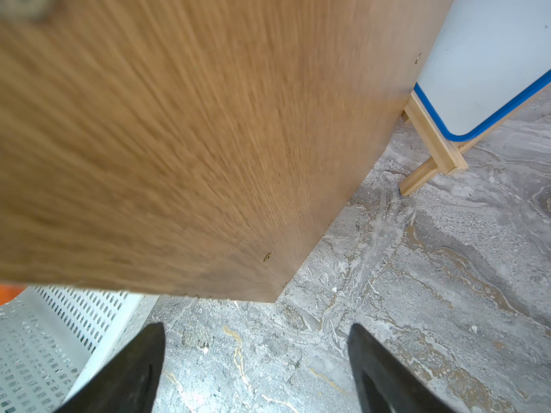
closer: the spot at pixel (1,355) or the oak shelf at (153,143) = The oak shelf at (153,143).
closer: the spot at pixel (405,338) or the spot at pixel (272,239) = The spot at pixel (272,239).
closer: the spot at pixel (243,105) or the spot at pixel (434,141) = The spot at pixel (243,105).
3D dist the spot at pixel (178,200) to the oak shelf at (153,143) = 19 millimetres.
